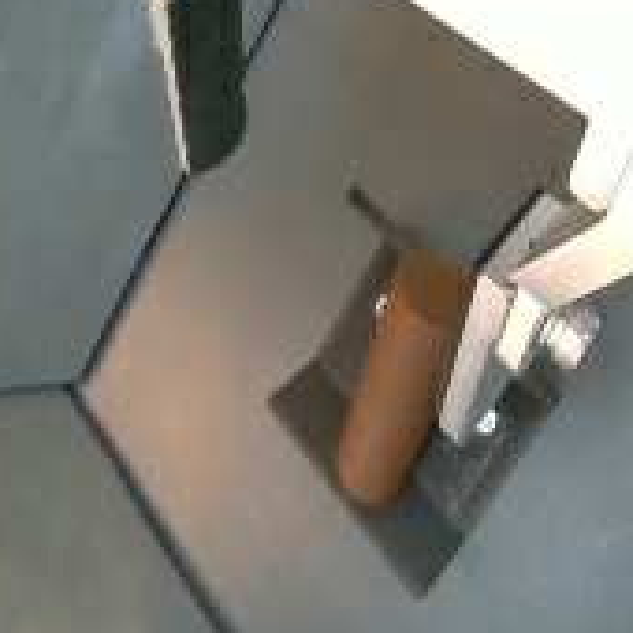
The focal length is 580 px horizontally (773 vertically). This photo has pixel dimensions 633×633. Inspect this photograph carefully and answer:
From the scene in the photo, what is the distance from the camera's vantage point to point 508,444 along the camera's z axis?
12.43 inches

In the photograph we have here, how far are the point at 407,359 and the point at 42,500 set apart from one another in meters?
0.284

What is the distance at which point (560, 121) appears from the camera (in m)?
0.328

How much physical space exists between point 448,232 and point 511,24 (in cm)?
27.9

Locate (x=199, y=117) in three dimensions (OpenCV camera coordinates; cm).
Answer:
(-3.2, -4.0, 15.9)

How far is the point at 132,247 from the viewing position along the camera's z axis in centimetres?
42.4

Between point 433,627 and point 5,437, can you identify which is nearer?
point 433,627

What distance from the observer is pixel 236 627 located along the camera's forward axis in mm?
378

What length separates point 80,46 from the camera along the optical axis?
1.254ft

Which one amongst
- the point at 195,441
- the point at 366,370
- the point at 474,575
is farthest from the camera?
the point at 195,441

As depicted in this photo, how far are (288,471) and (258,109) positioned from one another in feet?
0.607

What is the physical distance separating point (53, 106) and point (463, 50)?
264 mm

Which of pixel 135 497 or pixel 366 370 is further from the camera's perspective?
pixel 135 497

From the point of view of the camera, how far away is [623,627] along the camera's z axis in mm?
293

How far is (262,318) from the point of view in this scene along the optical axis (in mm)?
390

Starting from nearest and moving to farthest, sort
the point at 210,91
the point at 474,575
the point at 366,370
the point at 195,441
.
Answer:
the point at 210,91, the point at 366,370, the point at 474,575, the point at 195,441

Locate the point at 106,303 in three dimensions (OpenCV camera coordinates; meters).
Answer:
(-0.157, -0.007, 0.431)

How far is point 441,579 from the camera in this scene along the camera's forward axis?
33.0cm

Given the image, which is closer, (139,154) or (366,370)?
(366,370)

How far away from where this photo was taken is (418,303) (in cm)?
25.5

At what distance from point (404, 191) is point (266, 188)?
0.312 feet

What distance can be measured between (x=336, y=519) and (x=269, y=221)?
15.3cm

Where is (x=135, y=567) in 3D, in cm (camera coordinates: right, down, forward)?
(-12.4, 12.9, 38.6)
